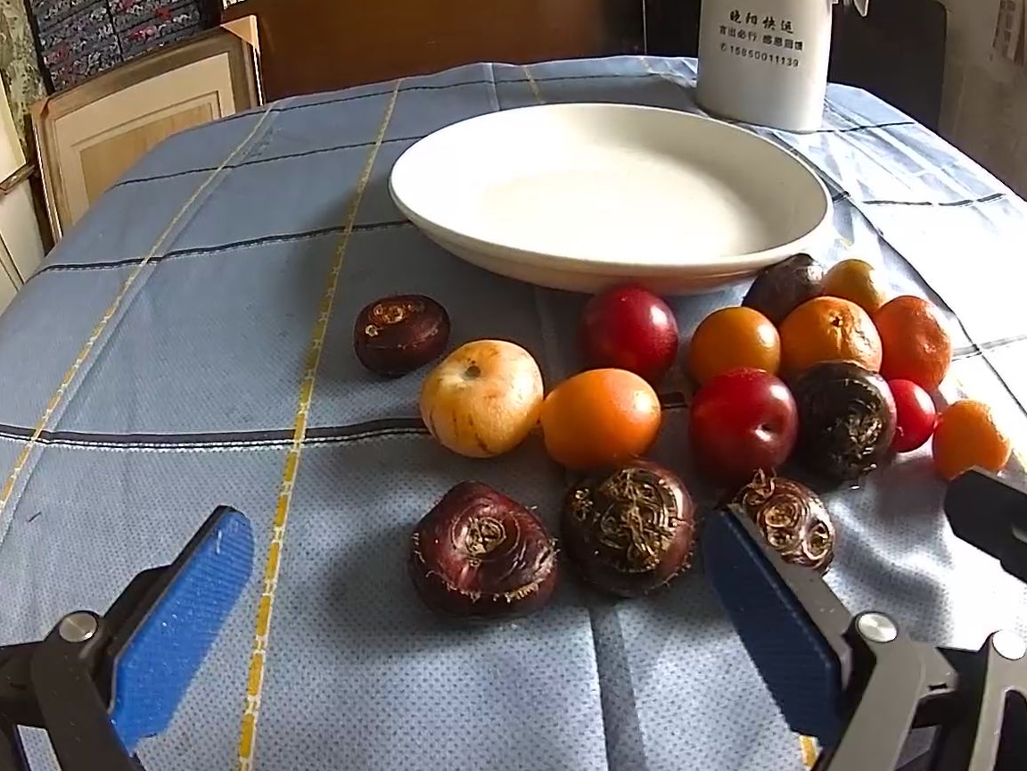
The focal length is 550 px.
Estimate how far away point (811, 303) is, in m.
0.190
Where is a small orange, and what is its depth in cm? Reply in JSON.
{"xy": [600, 418], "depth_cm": 17.0}
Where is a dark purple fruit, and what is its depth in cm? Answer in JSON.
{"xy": [481, 554], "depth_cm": 14.6}
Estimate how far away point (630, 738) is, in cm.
11.7
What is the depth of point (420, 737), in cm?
12.3
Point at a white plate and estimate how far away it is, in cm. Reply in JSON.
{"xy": [585, 196], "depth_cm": 32.9}
